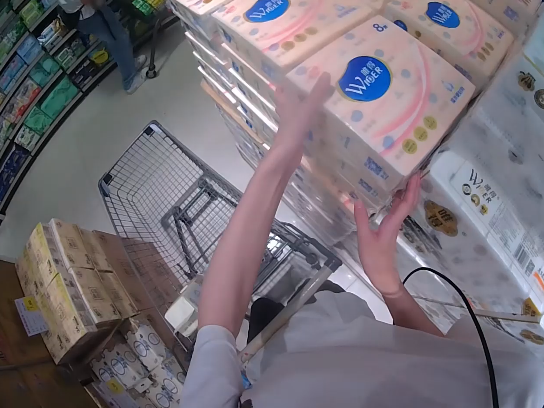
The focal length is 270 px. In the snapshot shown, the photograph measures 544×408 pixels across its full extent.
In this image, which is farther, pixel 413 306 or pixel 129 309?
pixel 129 309

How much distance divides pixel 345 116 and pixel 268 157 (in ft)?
0.410

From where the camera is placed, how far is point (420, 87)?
350mm

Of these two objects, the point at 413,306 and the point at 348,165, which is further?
the point at 348,165

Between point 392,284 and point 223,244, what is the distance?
0.858 ft

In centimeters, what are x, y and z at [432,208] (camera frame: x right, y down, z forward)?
(25.9, 1.0, 37.8)

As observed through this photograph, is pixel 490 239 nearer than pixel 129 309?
Yes

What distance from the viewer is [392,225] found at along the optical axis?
361 millimetres

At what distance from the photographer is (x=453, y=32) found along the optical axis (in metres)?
0.342

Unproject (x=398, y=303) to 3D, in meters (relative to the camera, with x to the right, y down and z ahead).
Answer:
(0.197, 0.165, 0.377)

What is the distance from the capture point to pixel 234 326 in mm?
332

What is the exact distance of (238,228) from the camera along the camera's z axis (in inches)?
13.52

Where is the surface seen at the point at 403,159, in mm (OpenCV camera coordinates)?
(179, -60, 331)

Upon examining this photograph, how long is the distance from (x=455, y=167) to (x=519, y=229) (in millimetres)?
165

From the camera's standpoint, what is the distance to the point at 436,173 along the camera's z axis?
0.330 meters

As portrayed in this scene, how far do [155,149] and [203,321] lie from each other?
0.905 m

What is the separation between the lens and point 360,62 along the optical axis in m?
0.370

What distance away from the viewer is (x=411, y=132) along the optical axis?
13.25 inches

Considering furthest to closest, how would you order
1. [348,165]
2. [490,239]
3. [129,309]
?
1. [129,309]
2. [348,165]
3. [490,239]

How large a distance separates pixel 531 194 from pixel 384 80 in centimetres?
29.7

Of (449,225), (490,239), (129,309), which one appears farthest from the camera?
(129,309)

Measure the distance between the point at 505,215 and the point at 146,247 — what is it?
107.6cm

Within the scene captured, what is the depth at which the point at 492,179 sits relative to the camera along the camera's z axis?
0.312 m
